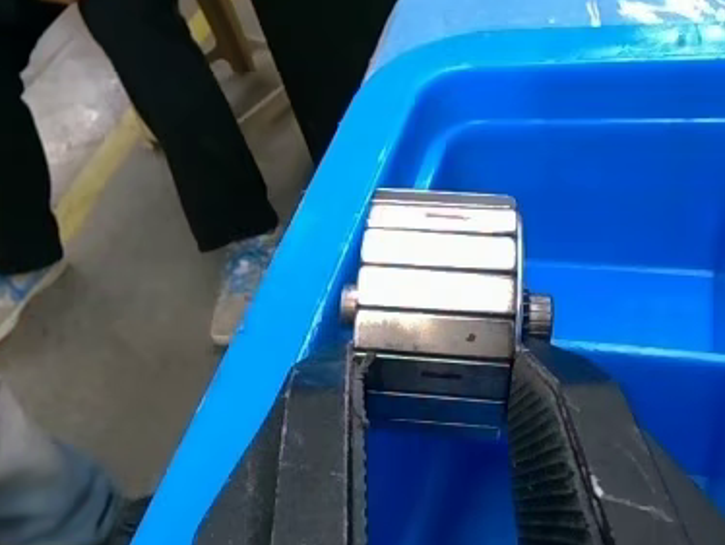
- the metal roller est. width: 28 mm.
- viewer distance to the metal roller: 99 mm.
